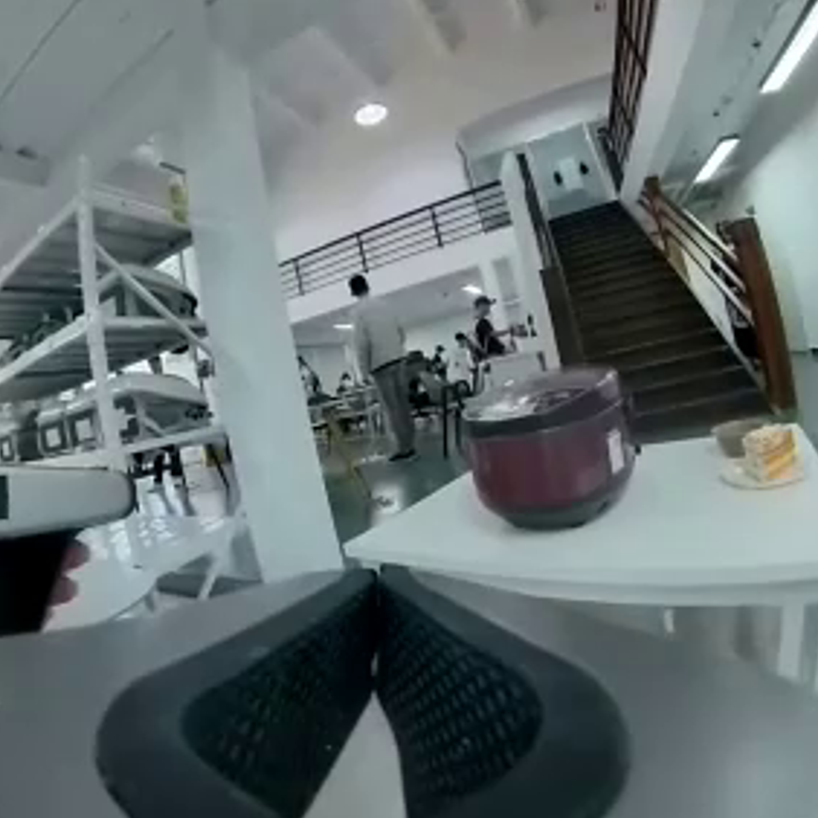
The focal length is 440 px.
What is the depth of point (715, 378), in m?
2.83
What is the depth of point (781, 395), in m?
2.30
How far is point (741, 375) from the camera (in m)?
2.72
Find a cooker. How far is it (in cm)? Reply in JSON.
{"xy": [549, 442], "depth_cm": 61.0}
